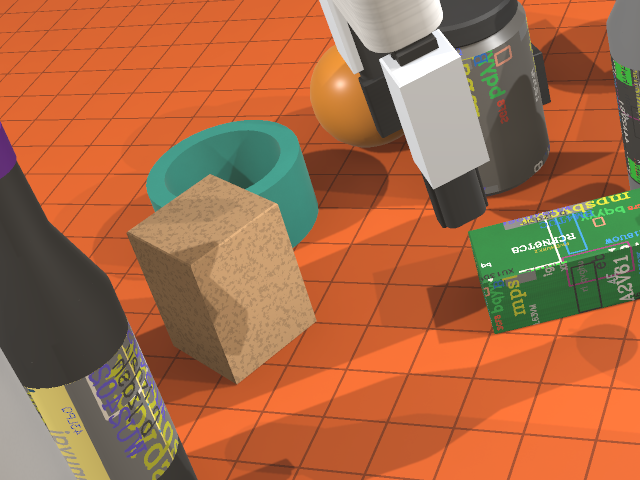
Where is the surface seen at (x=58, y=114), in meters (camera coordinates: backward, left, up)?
(-1.070, 0.206, 0.099)

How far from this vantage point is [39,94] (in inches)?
43.59

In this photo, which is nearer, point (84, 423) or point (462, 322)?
point (84, 423)

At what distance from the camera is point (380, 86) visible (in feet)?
2.050

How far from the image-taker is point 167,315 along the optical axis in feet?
2.534

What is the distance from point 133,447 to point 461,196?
19.4cm

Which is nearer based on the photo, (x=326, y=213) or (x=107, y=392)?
(x=107, y=392)

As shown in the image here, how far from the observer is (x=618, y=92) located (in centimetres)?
75.5

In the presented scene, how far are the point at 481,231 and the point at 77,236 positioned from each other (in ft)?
1.006

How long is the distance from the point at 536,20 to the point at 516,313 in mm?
342

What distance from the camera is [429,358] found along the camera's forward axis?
2.395 feet

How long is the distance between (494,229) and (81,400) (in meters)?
0.256

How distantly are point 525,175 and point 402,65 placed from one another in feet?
1.055

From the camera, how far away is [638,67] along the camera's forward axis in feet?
2.383

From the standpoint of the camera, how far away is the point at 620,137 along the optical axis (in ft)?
2.788

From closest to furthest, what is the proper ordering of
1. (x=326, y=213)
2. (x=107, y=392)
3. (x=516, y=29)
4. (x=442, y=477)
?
(x=107, y=392), (x=442, y=477), (x=516, y=29), (x=326, y=213)

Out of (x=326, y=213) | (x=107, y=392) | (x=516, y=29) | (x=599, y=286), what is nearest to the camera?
(x=107, y=392)

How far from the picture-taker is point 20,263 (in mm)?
579

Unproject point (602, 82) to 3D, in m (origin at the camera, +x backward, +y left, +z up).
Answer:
(-0.906, -0.189, 0.105)

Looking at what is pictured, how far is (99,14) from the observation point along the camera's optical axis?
1.205 m

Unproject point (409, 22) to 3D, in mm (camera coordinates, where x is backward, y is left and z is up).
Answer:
(-510, -34, 82)

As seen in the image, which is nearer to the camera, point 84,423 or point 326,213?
point 84,423

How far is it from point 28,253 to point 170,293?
0.176 meters
